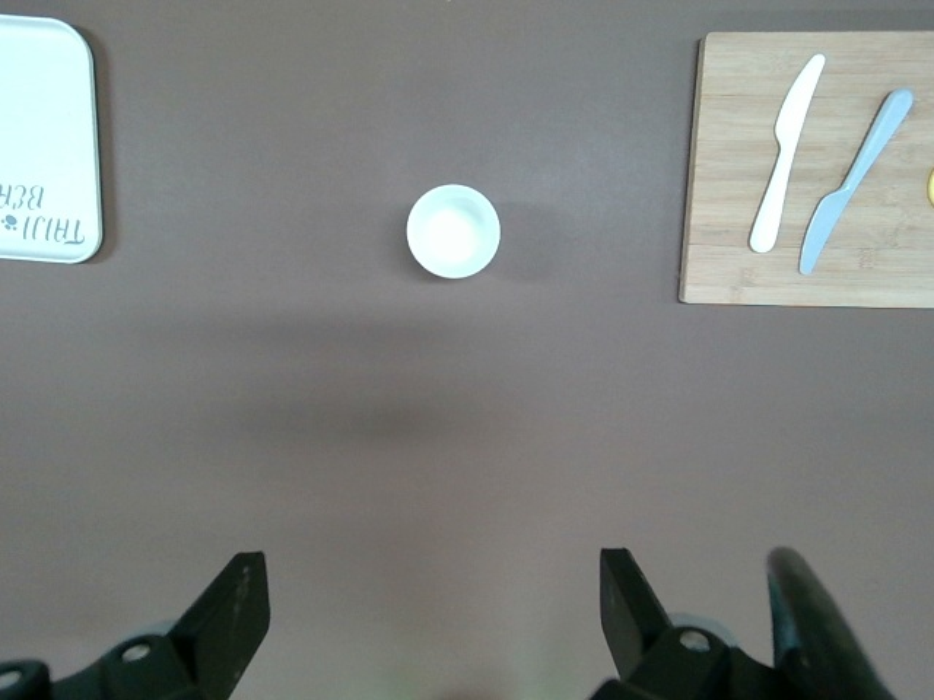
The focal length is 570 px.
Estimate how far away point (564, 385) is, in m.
0.566
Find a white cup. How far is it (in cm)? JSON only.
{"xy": [453, 229], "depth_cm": 47.5}
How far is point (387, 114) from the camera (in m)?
0.525
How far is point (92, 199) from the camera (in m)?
0.547
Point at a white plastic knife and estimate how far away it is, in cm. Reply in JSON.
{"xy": [793, 113], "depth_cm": 49.6}
